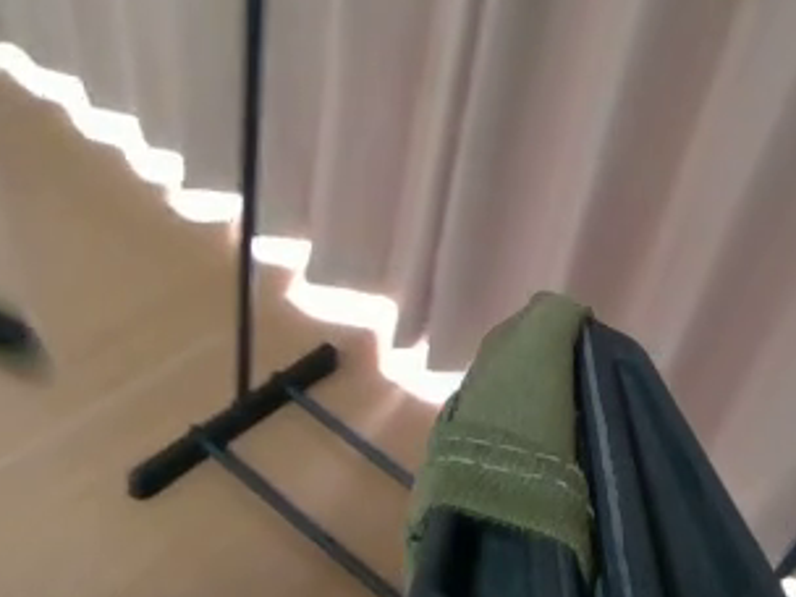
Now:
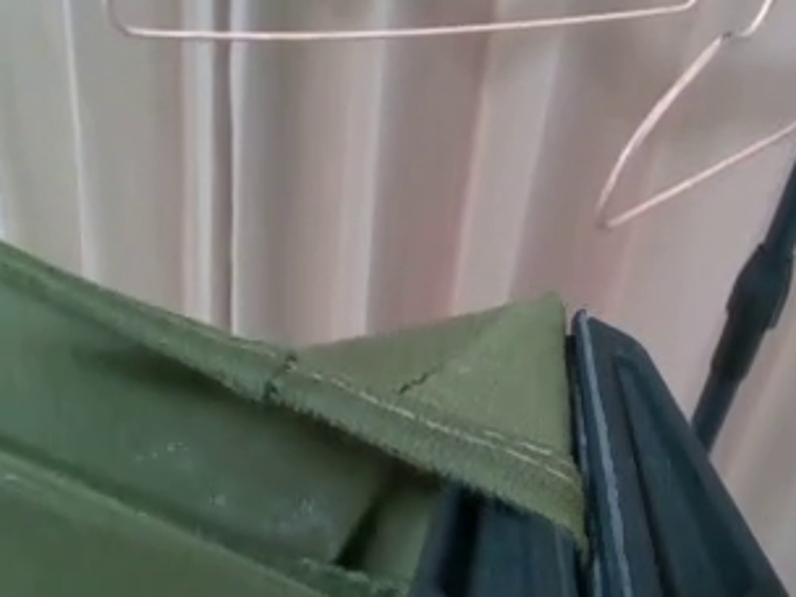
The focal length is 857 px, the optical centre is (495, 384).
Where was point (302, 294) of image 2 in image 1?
[528, 174]
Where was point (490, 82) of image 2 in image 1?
out of view
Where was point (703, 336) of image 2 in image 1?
out of view
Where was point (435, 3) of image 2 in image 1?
out of view
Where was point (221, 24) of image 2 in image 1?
out of view
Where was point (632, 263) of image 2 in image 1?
out of view
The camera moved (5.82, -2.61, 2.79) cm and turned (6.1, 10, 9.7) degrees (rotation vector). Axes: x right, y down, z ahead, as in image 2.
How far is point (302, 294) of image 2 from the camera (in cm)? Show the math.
In image 1: (528, 174)
Lens distortion: small
With the camera's turn undone = (528, 174) rotated by (-6.1, -10, -9.7) degrees = (351, 277)
Parallax in x = 351 - 302 = 49 px
Pixels from centre = 351 - 495 = -144 px
Depth = (focal length · move right - pixels from centre · move ahead) / parallax = (857 · 5.82 - (-144) · 2.79) / 49 = (4987.74 - (-401.76)) / 49 = 5389.5 / 49 = 110.0 cm
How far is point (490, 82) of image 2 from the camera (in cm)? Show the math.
In image 1: out of view, so can't triangulate
Depth by eye ≈ 87.6 cm
